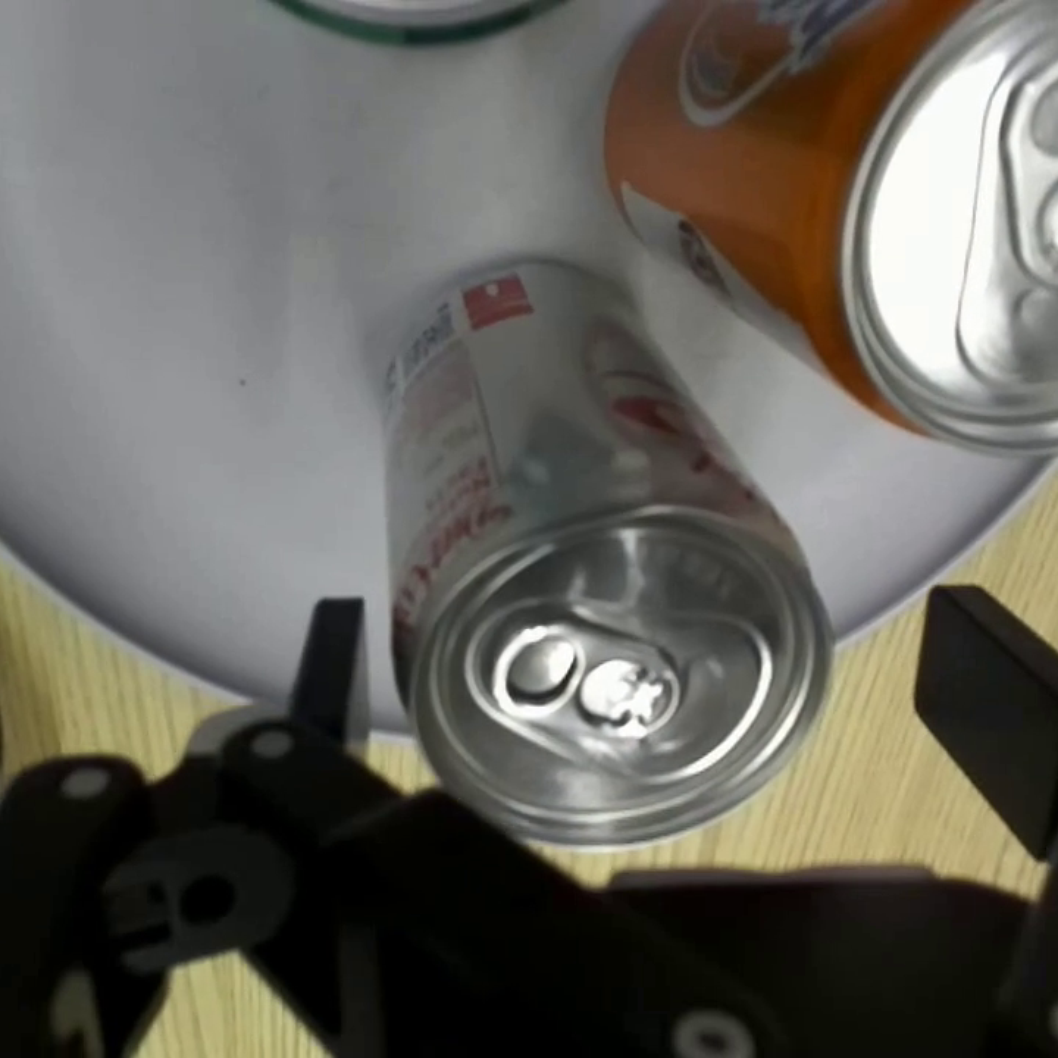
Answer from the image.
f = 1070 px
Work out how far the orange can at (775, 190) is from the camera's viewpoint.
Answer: roughly 12.7 centimeters
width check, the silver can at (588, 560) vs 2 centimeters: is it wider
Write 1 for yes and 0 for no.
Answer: 1
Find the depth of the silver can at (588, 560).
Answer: roughly 12.8 centimeters
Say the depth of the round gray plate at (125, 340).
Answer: roughly 21.8 centimeters
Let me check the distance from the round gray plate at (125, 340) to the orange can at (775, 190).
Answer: roughly 13.9 centimeters
